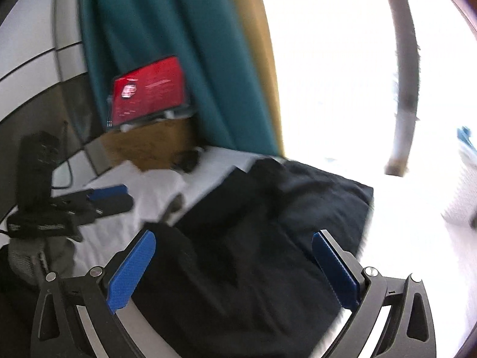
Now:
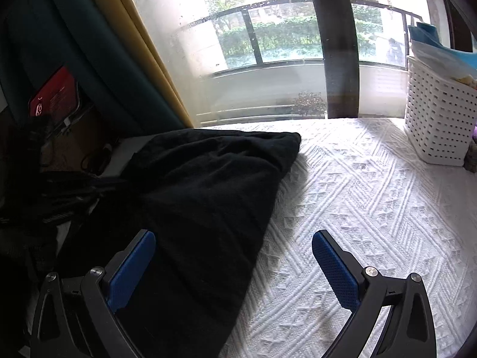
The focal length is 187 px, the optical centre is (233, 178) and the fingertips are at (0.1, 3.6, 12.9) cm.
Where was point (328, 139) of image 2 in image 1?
[389, 194]
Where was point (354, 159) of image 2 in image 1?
[404, 213]
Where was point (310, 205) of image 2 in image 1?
[371, 244]
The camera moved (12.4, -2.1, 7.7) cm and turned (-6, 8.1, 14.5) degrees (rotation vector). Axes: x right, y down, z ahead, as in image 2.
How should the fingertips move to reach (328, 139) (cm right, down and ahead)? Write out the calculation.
Same point in image 1: (389, 194)
Lens distortion: too large to triangulate
Depth ≈ 22.9 cm
Right of the camera ≈ 13.1 cm
Down from the camera ≈ -5.4 cm
From the fingertips = (right, down, depth) - fingertips = (13.1, -5.4, 22.9) - (0.1, 3.6, 12.9) = (13.0, -9.0, 10.0) cm
Between the fingers? no
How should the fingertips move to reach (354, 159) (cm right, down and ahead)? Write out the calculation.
Same point in image 1: (404, 213)
Lens distortion: too large to triangulate
Depth ≈ 19.1 cm
Right of the camera ≈ 14.7 cm
Down from the camera ≈ -2.4 cm
From the fingertips = (right, down, depth) - fingertips = (14.7, -2.4, 19.1) - (0.1, 3.6, 12.9) = (14.6, -6.0, 6.2) cm
Between the fingers? no
